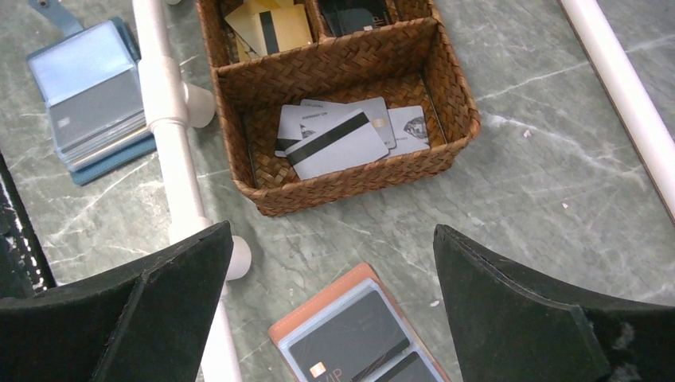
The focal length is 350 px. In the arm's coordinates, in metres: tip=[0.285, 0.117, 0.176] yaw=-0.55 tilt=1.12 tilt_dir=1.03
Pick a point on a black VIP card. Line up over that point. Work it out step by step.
Black VIP card: pixel (359, 338)
Going straight down, the gripper lands at: (341, 257)
Offset right in the image ≈ 0.016 m
Offset up in the image ≈ -0.068 m
Image right, in the arm's axes = (cos(yaw), sin(yaw)) = (cos(-0.55), sin(-0.55)) = (0.853, -0.523)
Image up, in the arm's axes = (-sin(yaw), cos(yaw)) = (0.523, 0.853)
Move = offset right · image right + offset up · image up = 0.016 · (0.853, -0.523) + (-0.068) · (0.523, 0.853) = (-0.022, -0.066) m
Goal = tip + move = (0.285, 0.117) + (-0.022, -0.066) = (0.263, 0.051) m
Length of the move = √((-0.022)² + (-0.066)²) = 0.070 m
Lined up already (within 0.02 m)? 0.070 ≥ 0.02, so no
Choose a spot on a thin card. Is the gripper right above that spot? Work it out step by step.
Thin card: pixel (373, 105)
Going straight down, the gripper lands at: (341, 257)
Offset right in the image ≈ 0.031 m
Offset up in the image ≈ 0.145 m
Image right, in the arm's axes = (cos(yaw), sin(yaw)) = (cos(-0.55), sin(-0.55)) = (0.853, -0.523)
Image up, in the arm's axes = (-sin(yaw), cos(yaw)) = (0.523, 0.853)
Move = offset right · image right + offset up · image up = 0.031 · (0.853, -0.523) + 0.145 · (0.523, 0.853) = (0.102, 0.107) m
Goal = tip + move = (0.285, 0.117) + (0.102, 0.107) = (0.387, 0.224) m
Length of the move = √(0.102² + 0.107²) = 0.148 m
Lined up (within 0.02 m)? 0.148 ≥ 0.02, so no
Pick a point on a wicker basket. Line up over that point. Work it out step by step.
Wicker basket: pixel (392, 61)
Going straight down, the gripper lands at: (341, 257)
Offset right in the image ≈ 0.048 m
Offset up in the image ≈ 0.177 m
Image right, in the arm's axes = (cos(yaw), sin(yaw)) = (cos(-0.55), sin(-0.55)) = (0.853, -0.523)
Image up, in the arm's axes = (-sin(yaw), cos(yaw)) = (0.523, 0.853)
Move = offset right · image right + offset up · image up = 0.048 · (0.853, -0.523) + 0.177 · (0.523, 0.853) = (0.134, 0.126) m
Goal = tip + move = (0.285, 0.117) + (0.134, 0.126) = (0.419, 0.243) m
Length of the move = √(0.134² + 0.126²) = 0.184 m
Lined up already (within 0.02 m)? 0.184 ≥ 0.02, so no
